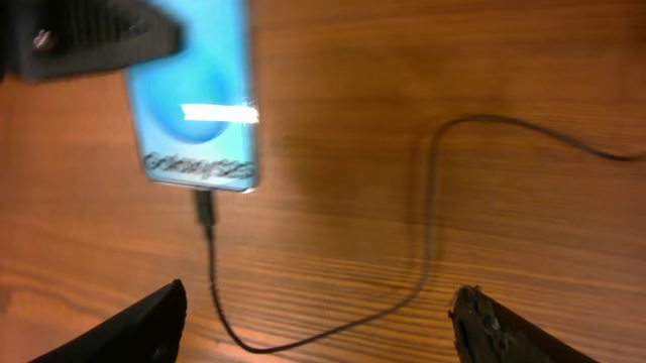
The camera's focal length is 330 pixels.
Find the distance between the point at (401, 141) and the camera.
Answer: about 36 centimeters
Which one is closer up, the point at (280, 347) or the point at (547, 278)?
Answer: the point at (547, 278)
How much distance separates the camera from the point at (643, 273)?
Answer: about 28 centimeters
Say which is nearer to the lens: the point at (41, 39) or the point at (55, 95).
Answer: the point at (41, 39)
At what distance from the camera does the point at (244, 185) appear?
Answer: about 17 centimeters
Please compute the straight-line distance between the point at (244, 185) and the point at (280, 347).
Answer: about 27 centimeters
